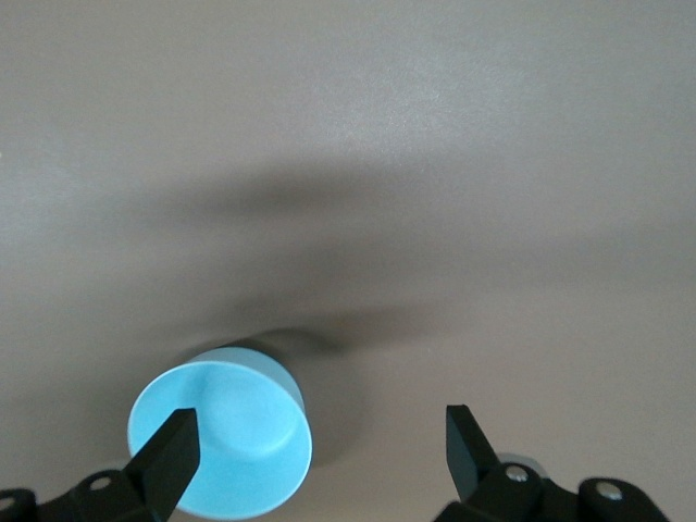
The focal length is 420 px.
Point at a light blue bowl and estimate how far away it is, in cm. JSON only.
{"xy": [245, 397], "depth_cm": 31.5}
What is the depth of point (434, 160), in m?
0.27
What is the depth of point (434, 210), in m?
0.28
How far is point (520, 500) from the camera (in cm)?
9.5
